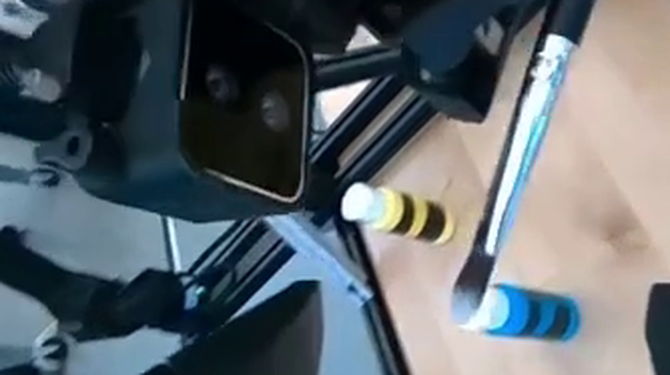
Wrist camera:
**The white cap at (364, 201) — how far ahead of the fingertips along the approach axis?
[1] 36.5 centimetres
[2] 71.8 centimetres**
1

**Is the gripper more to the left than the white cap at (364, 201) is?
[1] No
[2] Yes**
1

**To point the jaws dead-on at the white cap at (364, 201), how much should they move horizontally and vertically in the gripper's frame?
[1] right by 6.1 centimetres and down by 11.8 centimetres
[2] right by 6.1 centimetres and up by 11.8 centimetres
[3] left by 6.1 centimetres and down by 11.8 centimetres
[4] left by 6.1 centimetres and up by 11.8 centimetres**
3

